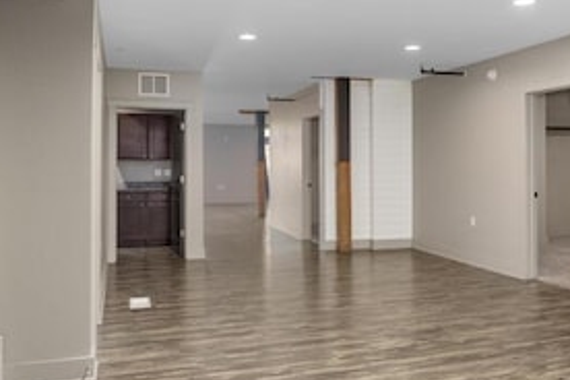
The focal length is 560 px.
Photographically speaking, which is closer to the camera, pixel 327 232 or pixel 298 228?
pixel 327 232

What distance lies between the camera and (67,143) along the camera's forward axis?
3328 millimetres

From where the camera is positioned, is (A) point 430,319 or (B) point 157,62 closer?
(A) point 430,319

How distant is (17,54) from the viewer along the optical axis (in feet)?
10.7

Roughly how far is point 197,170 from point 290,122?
318cm

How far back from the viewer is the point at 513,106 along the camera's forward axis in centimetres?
645

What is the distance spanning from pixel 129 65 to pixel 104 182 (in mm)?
1634

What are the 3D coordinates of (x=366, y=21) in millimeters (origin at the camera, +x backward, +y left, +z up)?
(-5043, -749, 1545)

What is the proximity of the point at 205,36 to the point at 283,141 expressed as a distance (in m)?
5.40

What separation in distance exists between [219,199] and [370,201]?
9045mm

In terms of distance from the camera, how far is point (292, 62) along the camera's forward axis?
7097 mm

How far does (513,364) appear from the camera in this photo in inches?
144

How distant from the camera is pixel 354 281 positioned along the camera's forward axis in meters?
6.28

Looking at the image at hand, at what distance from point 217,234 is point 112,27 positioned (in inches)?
223

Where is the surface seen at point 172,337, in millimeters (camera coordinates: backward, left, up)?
(-4323, 854, -1117)

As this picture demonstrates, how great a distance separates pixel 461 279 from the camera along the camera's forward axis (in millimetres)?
6363

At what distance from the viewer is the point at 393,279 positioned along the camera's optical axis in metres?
6.39

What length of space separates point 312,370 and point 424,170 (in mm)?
5286

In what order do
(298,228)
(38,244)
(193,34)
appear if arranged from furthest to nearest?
(298,228) > (193,34) > (38,244)

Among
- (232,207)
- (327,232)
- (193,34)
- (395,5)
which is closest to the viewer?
(395,5)

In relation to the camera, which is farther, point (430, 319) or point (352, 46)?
point (352, 46)

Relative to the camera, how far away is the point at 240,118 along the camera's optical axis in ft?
52.2

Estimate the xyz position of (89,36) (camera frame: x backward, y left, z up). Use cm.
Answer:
(-332, 116, 92)
